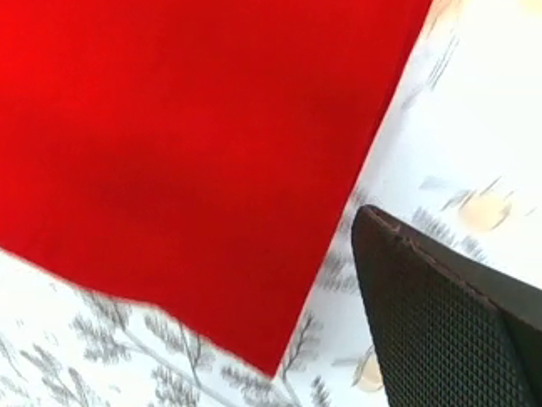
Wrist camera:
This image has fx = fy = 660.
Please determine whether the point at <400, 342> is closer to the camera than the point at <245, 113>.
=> Yes
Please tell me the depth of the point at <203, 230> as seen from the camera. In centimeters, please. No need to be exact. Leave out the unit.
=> 22
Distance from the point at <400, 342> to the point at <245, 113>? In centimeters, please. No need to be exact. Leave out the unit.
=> 10
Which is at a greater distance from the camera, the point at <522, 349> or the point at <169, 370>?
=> point at <169, 370>
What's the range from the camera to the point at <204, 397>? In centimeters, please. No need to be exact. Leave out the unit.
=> 24
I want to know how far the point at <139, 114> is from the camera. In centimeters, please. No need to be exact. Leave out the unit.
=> 21
